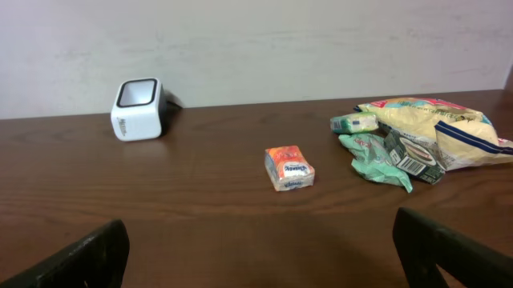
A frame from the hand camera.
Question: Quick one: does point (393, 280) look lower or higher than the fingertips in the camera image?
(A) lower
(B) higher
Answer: A

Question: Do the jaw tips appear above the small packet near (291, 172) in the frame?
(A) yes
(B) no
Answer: B

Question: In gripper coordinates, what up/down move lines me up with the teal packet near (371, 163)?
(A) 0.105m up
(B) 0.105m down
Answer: B

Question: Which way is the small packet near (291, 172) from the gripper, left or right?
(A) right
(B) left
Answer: A

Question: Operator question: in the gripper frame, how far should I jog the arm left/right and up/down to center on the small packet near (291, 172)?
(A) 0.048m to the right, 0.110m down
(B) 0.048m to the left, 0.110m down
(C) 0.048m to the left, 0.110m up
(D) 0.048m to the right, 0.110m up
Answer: A

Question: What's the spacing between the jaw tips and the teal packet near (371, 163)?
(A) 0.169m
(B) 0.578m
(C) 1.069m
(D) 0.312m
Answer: D

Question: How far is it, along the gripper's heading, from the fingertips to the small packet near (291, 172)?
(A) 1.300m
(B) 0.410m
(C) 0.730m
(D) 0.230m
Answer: D

